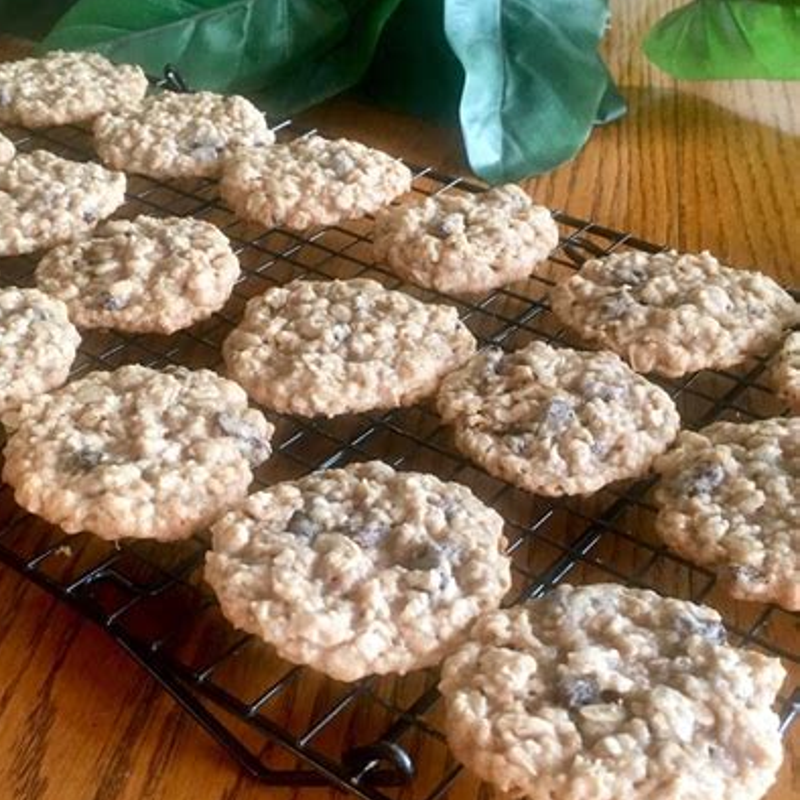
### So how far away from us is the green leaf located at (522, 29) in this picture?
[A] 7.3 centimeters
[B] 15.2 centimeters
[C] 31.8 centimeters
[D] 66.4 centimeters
D

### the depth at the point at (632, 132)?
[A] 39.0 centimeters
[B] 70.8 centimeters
B

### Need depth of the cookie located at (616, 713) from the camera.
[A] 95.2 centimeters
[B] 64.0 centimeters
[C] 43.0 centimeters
C

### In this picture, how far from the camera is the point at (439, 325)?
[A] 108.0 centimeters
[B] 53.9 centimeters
B

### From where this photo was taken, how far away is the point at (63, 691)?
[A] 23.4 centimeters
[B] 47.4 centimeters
B

